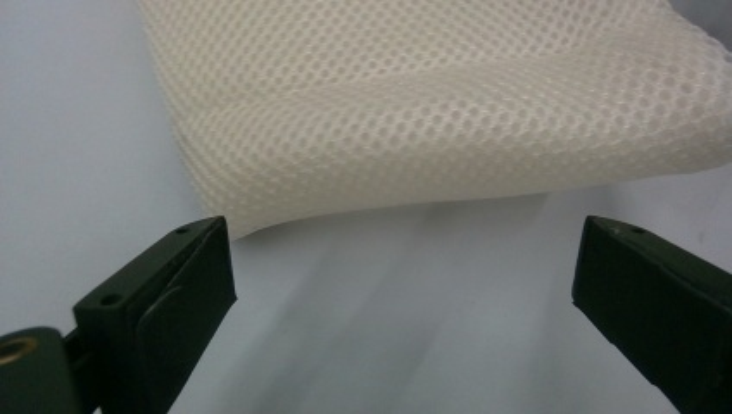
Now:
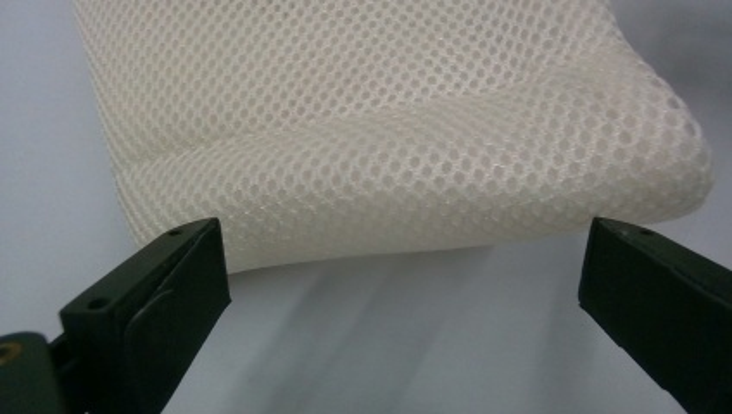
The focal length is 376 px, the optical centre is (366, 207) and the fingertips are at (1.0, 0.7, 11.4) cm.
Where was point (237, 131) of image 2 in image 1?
[279, 88]
